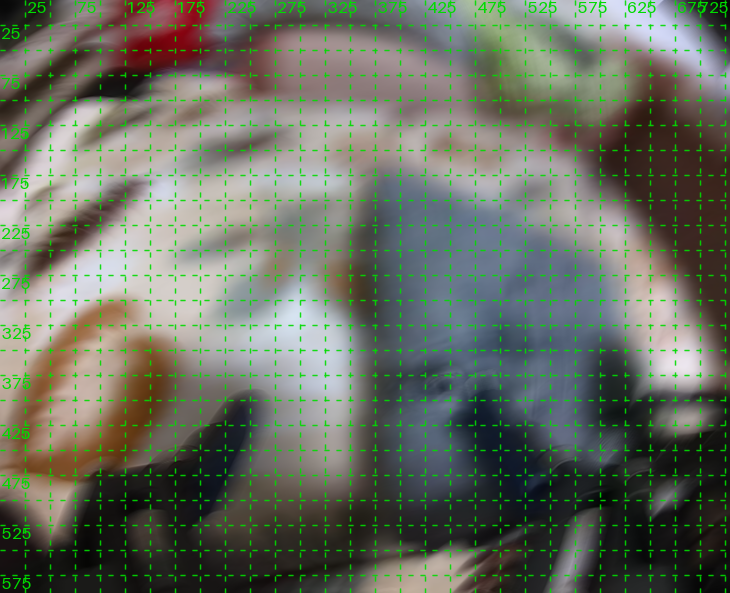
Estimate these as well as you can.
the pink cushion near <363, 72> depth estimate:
19in.
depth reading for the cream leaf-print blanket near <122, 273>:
6in.
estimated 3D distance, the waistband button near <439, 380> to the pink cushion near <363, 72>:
24in.
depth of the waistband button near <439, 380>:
4in.
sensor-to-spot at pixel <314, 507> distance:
4in.
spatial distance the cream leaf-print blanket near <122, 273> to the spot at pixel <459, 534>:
10in.
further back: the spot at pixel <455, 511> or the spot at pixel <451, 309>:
The spot at pixel <451, 309>.
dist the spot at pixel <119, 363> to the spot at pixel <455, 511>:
7in.
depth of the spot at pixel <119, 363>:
5in.
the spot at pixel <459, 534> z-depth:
3in.
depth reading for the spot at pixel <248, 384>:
5in.
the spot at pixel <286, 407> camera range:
5in.
